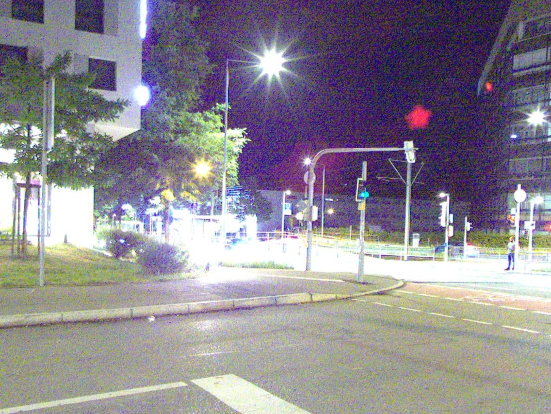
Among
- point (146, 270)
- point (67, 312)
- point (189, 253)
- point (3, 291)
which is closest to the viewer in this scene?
point (67, 312)

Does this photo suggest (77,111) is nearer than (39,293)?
No

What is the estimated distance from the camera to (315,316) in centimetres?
845

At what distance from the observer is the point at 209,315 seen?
26.2 feet

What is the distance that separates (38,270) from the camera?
10.7m

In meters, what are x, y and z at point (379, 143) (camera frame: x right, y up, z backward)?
(4.76, 2.83, -25.19)

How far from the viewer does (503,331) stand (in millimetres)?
8038

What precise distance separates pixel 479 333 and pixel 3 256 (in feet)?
37.0

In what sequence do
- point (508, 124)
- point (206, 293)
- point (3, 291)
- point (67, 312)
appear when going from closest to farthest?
point (67, 312) < point (3, 291) < point (206, 293) < point (508, 124)

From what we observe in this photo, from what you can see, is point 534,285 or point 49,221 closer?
point 534,285

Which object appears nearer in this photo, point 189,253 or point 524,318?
point 524,318

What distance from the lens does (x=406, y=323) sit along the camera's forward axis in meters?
8.34

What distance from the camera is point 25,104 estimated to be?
13843 millimetres

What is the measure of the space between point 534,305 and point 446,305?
1960 millimetres

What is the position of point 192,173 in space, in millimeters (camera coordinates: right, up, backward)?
(-5140, 1955, -30875)

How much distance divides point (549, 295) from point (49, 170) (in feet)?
42.2

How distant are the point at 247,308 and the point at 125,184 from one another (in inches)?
1188

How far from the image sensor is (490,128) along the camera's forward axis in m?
72.1

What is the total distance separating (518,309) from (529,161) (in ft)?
188

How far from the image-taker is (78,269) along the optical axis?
36.8 feet

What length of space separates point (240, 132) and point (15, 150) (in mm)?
21777

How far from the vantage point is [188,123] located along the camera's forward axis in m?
31.4

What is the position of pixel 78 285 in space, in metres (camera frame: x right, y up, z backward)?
(-3.70, -1.40, -9.07)
